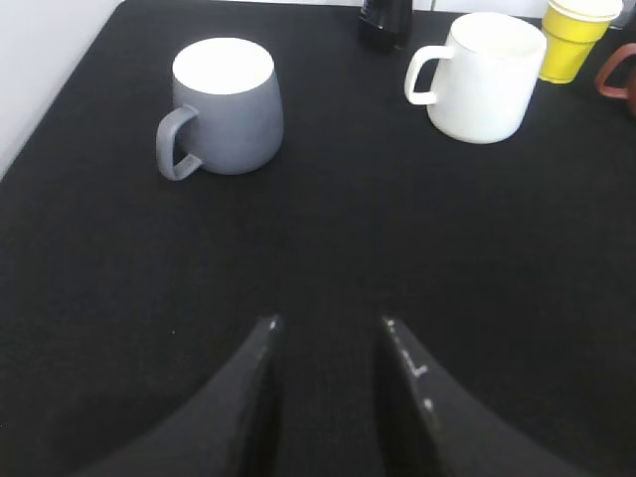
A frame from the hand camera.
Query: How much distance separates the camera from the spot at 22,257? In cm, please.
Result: 34.4 cm
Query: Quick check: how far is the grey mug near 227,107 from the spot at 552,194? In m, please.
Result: 0.274 m
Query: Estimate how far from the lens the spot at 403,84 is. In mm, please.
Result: 513 mm
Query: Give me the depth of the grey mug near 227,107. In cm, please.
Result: 36.3 cm
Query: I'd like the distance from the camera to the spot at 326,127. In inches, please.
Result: 18.1 in
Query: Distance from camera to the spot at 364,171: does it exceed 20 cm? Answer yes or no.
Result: yes
